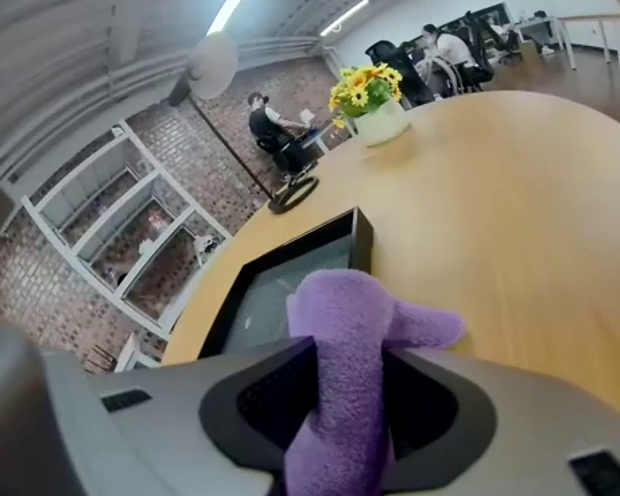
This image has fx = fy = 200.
Prompt: Measure how far the surface at (529, 182) and the surface at (379, 121) are from each other.
Response: 13.7in

Prompt: Find the depth of the surface at (183, 293).
Response: 63.0in

Prompt: Say how much deeper the surface at (229, 196) sits than the surface at (351, 97).
Response: 87.1in

